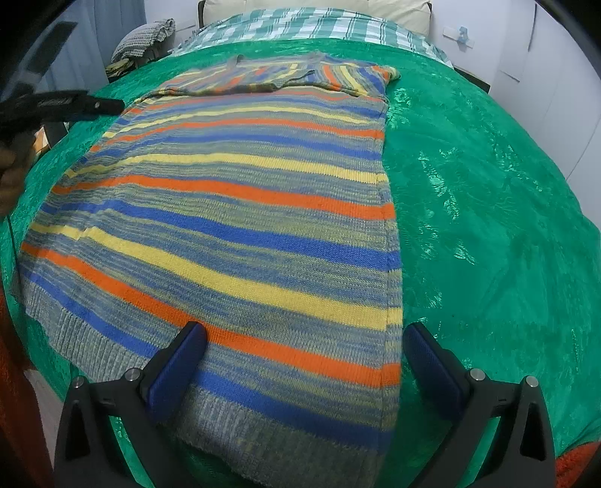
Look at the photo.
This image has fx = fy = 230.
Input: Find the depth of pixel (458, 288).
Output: 10.6 centimeters.
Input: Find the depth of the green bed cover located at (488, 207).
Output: 13.8 centimeters.
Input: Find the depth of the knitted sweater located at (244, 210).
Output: 12.5 centimeters.
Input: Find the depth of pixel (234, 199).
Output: 12.8 centimeters.
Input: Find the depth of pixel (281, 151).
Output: 14.9 centimeters.
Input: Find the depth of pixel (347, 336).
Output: 9.4 centimeters.
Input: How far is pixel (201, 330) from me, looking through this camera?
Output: 9.1 centimeters.
